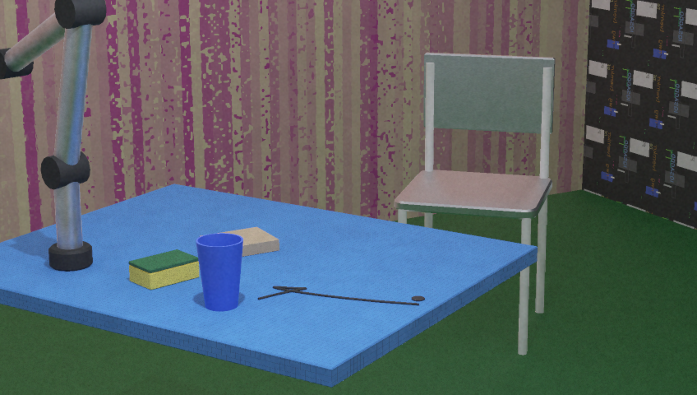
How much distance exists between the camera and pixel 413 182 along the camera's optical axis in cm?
439.2

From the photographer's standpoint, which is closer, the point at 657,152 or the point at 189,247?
the point at 189,247

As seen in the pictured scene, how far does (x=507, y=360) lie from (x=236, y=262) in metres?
2.165

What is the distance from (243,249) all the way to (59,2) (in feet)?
1.751

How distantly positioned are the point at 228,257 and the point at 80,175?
0.359 m

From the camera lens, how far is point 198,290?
2.239 meters

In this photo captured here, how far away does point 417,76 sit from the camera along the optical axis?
5.503m

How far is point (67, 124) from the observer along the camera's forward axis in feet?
7.429

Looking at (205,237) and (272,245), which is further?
(272,245)

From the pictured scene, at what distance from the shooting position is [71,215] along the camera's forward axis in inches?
91.43

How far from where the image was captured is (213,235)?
7.110 ft

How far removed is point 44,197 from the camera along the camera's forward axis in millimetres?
4844

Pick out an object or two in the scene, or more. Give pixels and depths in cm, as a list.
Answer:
- sponge (163,269): 224.5 cm

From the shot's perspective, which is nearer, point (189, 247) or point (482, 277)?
point (482, 277)

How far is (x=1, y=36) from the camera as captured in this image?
15.217 ft

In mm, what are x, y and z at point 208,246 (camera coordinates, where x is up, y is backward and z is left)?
(-75, -2104, 215)

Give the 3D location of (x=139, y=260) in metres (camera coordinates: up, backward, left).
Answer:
(-0.104, -2.276, 0.347)

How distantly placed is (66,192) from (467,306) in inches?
98.14
